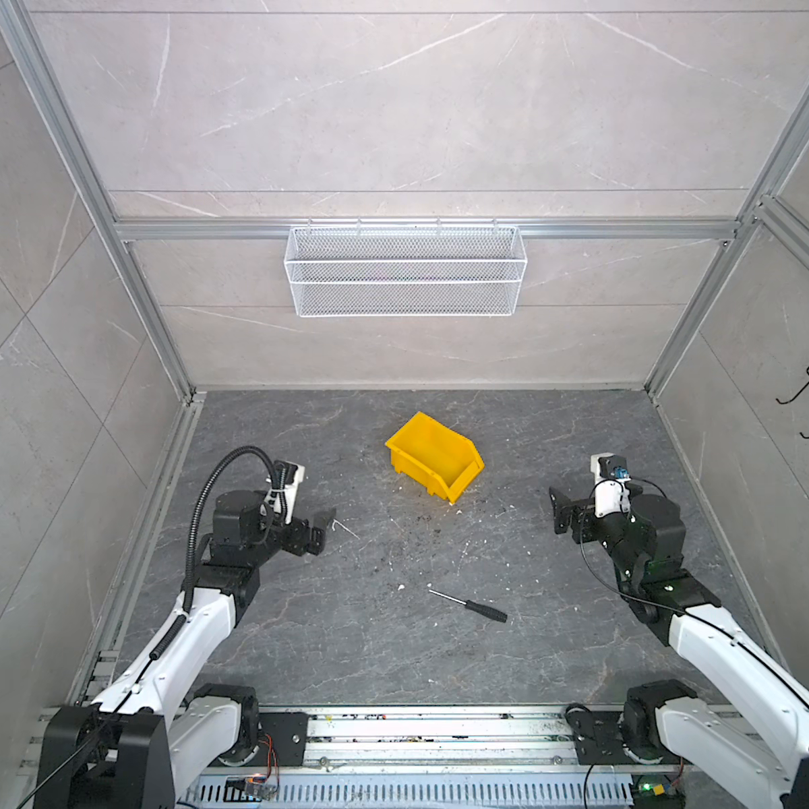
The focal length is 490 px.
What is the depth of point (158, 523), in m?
1.01
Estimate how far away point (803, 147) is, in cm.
82.4
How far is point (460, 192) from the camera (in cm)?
90.1
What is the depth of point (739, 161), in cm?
86.7
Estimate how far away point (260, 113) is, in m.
0.80
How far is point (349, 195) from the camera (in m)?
0.90
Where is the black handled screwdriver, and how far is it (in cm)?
(478, 608), 86.9 cm
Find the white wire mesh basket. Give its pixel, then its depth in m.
(317, 259), 0.942 m
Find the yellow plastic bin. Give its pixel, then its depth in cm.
(426, 450), 109.3 cm
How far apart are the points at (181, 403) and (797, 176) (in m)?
1.37
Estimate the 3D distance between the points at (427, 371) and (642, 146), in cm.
62.4
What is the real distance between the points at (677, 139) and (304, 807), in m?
1.21
